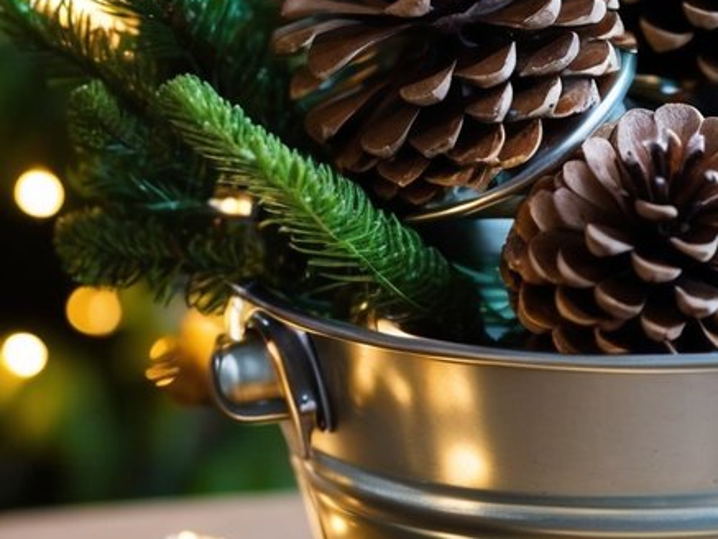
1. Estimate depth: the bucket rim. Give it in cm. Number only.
88.7
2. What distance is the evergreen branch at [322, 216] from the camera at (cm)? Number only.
89.4
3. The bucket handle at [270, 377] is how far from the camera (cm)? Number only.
97.3
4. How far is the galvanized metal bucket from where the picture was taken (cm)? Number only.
91.2
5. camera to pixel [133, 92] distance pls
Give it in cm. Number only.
99.8
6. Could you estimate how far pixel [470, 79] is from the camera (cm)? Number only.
92.6
